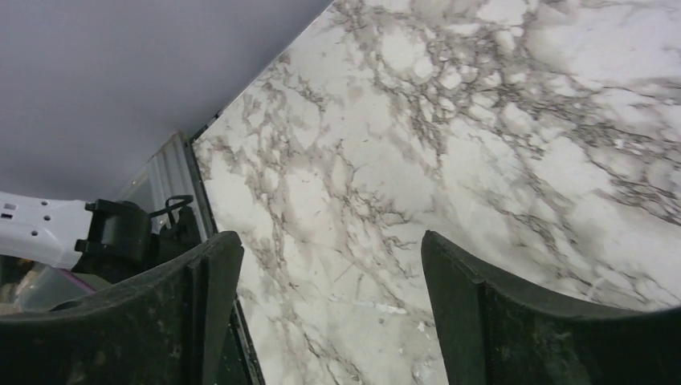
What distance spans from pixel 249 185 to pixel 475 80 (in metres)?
0.325

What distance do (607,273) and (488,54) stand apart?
24.8 cm

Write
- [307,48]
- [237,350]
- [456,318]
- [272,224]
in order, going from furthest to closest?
[307,48], [272,224], [237,350], [456,318]

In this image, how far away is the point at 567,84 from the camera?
0.321 metres

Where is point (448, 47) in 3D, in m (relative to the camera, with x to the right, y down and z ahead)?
(0.125, -0.174, 0.409)

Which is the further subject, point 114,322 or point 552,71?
point 552,71

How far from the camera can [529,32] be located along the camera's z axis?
0.361 meters

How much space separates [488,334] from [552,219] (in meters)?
0.247

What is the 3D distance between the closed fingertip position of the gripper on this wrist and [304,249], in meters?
0.264

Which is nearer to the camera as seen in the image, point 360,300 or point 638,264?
point 638,264

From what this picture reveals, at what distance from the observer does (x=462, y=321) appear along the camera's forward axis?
0.326 feet

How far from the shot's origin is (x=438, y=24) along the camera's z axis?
432mm

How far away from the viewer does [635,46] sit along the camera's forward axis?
0.302 m

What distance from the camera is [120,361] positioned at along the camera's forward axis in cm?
7.0

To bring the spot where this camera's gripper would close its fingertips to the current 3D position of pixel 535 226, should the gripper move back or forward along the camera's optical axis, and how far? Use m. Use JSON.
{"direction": "forward", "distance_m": 0.141}

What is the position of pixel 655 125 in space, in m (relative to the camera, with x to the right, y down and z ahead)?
(0.248, -0.055, 0.272)

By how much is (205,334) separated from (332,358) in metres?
0.256

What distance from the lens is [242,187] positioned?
50.9 centimetres

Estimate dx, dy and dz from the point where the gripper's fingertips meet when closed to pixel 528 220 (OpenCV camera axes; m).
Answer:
(0.164, 0.003, 0.145)

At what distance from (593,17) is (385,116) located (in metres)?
0.223

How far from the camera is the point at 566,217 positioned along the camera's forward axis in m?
0.281

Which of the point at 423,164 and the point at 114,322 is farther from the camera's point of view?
the point at 423,164

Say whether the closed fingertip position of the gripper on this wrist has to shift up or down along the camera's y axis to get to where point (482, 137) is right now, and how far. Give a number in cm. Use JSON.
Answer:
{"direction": "up", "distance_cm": 7.6}

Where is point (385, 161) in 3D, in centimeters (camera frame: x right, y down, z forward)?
(4.9, -3.7, 39.3)

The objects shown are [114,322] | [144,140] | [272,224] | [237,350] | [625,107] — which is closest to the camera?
[114,322]

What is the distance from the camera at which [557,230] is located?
280 mm

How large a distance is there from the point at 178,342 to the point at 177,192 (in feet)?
1.809
